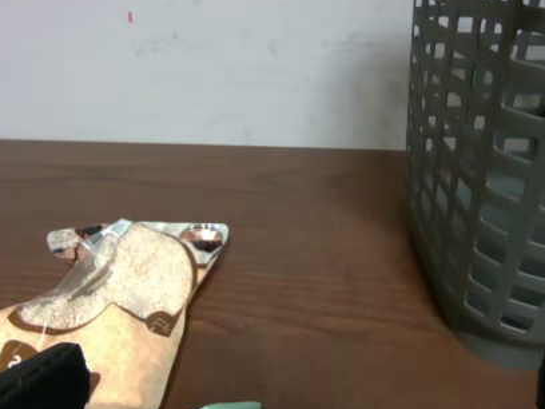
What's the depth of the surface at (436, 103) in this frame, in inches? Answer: 12.2 inches
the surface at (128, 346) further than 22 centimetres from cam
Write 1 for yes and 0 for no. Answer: 1
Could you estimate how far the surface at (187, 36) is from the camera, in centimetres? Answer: 54.9 centimetres
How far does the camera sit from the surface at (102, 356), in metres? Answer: 0.288 metres
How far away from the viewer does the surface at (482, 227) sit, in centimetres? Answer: 24.9 centimetres
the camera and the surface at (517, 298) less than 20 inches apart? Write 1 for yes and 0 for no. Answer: 1
